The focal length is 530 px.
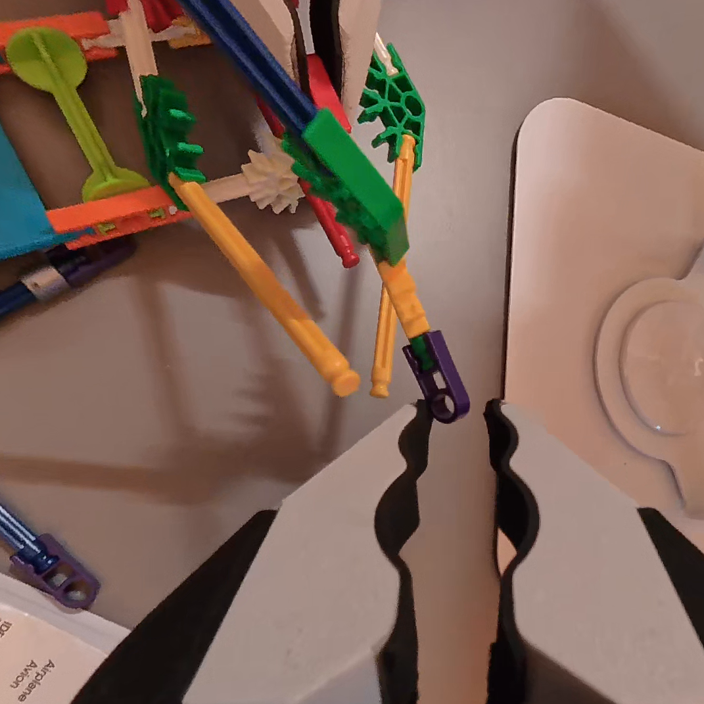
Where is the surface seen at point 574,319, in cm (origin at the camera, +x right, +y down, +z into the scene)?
(9.9, -1.3, 22.5)

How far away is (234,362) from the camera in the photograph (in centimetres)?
19.5

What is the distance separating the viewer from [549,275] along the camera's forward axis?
22.7 centimetres

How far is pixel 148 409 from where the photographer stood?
0.611 feet

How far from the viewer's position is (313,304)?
0.205 meters

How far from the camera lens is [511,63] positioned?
24.6 centimetres

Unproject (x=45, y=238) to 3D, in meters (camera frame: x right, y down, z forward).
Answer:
(-0.080, -0.027, 0.173)

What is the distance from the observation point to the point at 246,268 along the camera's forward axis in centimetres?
14.2

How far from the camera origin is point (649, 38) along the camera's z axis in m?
0.268

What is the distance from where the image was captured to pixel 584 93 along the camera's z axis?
25.3cm

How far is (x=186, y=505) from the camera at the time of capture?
7.14 inches
